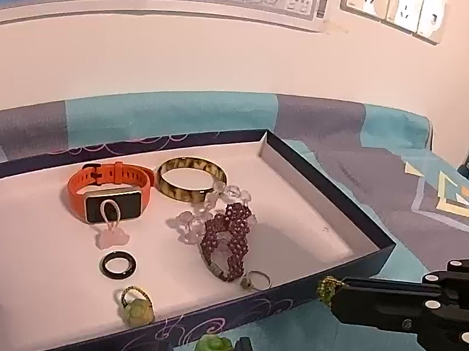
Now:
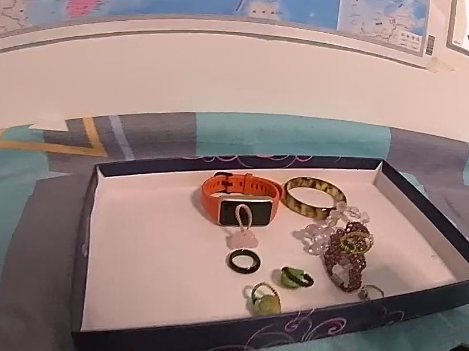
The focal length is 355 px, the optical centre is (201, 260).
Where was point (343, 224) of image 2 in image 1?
[223, 206]
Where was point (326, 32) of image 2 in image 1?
[204, 1]
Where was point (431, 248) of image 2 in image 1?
[324, 221]
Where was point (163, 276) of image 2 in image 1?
[32, 289]
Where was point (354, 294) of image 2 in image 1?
[236, 283]
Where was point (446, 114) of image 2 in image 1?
[339, 77]
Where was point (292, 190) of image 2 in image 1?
[166, 173]
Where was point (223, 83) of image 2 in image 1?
[93, 66]
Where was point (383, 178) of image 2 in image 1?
[268, 149]
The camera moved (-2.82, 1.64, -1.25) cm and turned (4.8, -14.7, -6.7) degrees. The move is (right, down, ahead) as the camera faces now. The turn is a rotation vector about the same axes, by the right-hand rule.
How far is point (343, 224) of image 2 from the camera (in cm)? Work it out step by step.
In image 1: (223, 206)
Lens distortion: too large to triangulate
Estimated depth ≈ 27.5 cm
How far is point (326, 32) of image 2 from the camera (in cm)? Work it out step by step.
In image 1: (204, 1)
Lens distortion: too large to triangulate
Estimated depth ≈ 32.3 cm
